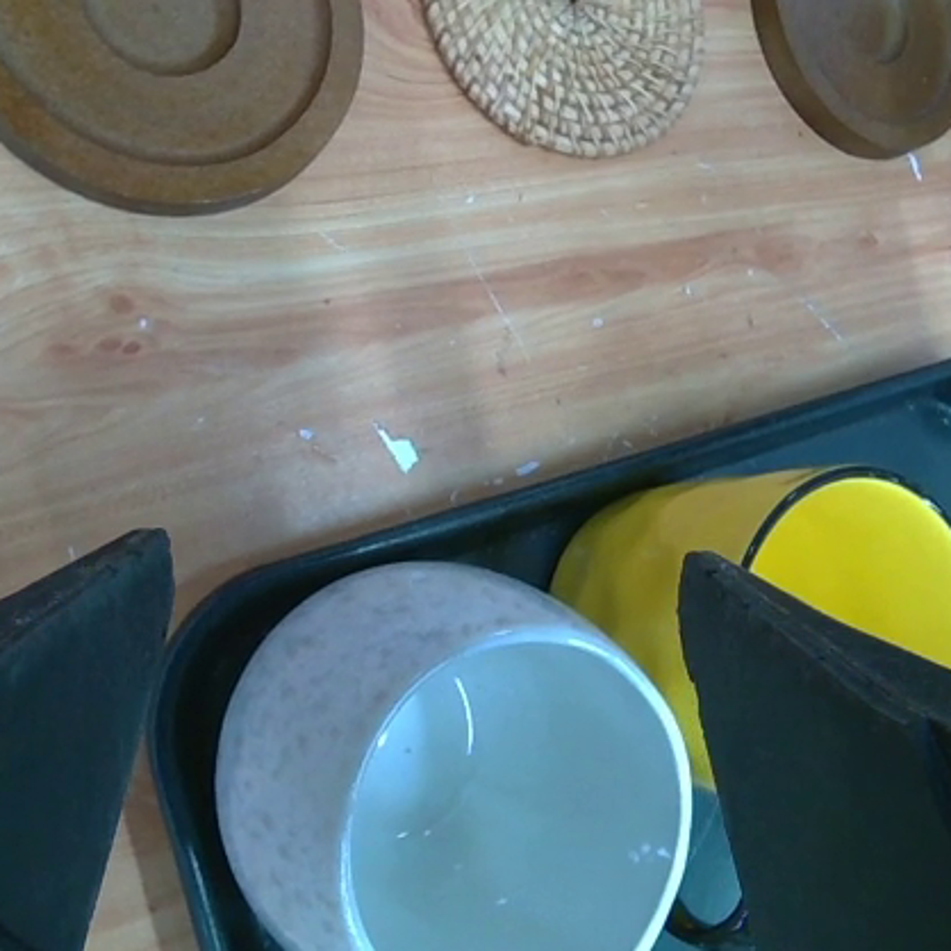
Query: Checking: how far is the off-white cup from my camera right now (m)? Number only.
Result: 0.240
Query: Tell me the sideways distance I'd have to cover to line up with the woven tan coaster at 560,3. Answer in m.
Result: 0.039 right
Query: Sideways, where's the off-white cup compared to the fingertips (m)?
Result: 0.008 right
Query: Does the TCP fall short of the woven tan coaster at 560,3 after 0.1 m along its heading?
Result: yes
